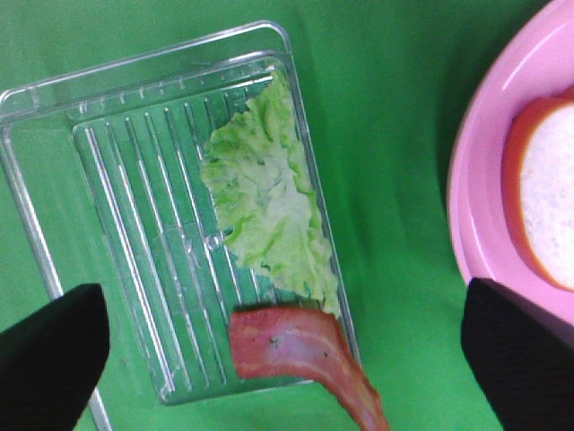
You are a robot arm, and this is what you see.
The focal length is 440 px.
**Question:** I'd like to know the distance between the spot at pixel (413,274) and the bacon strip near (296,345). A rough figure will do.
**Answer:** About 3in

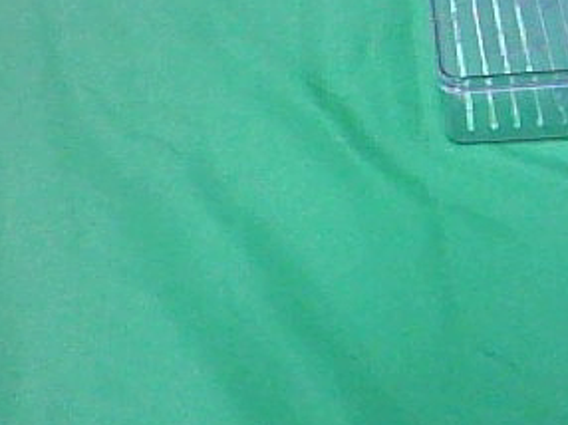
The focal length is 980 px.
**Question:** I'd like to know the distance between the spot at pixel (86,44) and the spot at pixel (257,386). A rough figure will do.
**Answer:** About 9in

